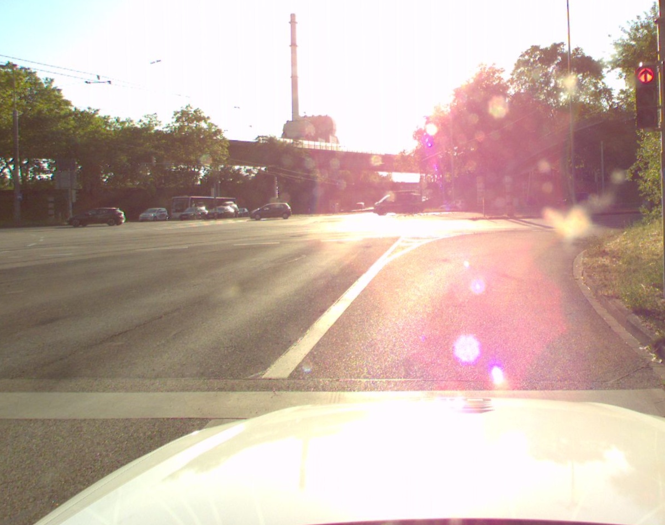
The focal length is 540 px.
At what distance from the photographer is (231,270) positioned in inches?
492

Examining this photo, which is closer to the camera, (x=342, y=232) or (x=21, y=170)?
(x=342, y=232)

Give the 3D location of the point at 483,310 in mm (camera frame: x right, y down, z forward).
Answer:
(2030, 635, 6973)

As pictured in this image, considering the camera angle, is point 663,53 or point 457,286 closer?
point 663,53

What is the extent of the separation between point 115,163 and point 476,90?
47.8m

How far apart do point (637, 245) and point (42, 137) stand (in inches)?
2537

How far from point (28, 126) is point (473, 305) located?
2758 inches

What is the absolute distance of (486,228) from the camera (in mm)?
23137

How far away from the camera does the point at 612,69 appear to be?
9.65 metres

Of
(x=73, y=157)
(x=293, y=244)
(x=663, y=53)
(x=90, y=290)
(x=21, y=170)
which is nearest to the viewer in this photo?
(x=663, y=53)

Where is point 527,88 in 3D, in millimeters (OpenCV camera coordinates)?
(26707, -23396, 67415)

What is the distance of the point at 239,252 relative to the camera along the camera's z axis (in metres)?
16.5

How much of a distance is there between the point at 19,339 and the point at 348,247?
10884 mm

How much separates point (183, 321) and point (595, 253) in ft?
28.6

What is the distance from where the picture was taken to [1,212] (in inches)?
2965

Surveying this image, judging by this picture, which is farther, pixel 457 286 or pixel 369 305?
pixel 457 286

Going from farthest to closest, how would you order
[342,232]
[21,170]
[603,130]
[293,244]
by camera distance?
[21,170]
[603,130]
[342,232]
[293,244]

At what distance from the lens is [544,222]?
25494 mm

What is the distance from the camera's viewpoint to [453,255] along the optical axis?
13249 millimetres

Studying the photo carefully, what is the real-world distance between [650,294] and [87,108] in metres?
74.1

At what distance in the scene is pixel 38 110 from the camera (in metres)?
63.6

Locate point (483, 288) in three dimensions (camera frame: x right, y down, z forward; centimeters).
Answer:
(251, 44, 860)

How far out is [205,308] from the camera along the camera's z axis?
8269 millimetres
